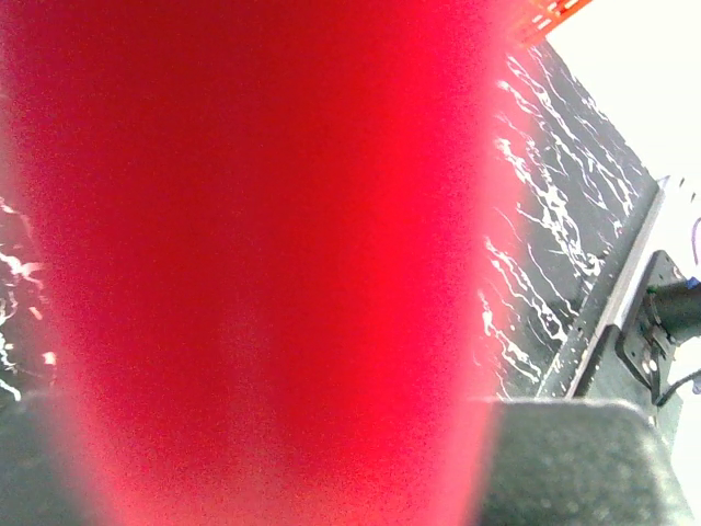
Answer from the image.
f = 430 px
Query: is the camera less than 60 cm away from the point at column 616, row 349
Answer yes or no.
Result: Yes.
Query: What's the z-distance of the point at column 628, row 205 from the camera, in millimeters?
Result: 555 mm.
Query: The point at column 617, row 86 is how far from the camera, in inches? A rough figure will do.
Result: 25 in.
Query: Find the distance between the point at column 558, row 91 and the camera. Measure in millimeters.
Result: 568 mm.
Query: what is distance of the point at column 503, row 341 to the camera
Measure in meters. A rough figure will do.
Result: 0.37 m.
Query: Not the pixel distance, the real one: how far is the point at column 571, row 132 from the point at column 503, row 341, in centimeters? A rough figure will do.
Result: 34 cm.
